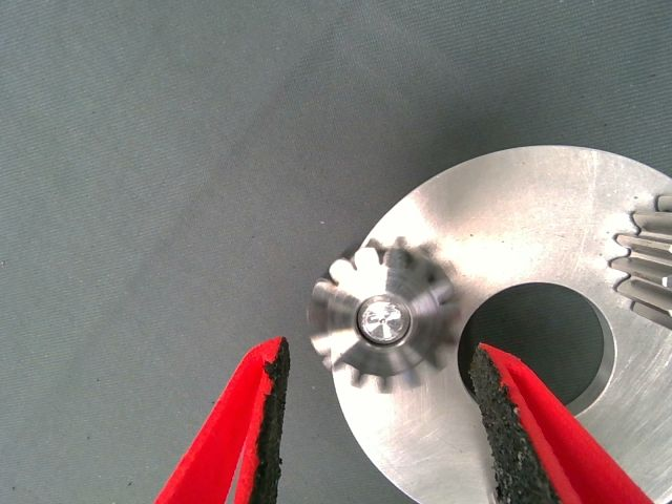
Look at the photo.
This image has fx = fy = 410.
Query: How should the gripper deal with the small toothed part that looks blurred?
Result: Wait until it has stopped turning before gripping it.
Query: How long would a straight line from point (127, 214) to point (190, 75) be in cm? Roughly is fine.
Result: 6 cm
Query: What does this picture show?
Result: Two red and black gripper fingers reach toward metal gears mounted on a round silver plate, which lies on a dark grey surface.
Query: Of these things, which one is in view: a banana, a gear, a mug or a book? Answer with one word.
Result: Gear
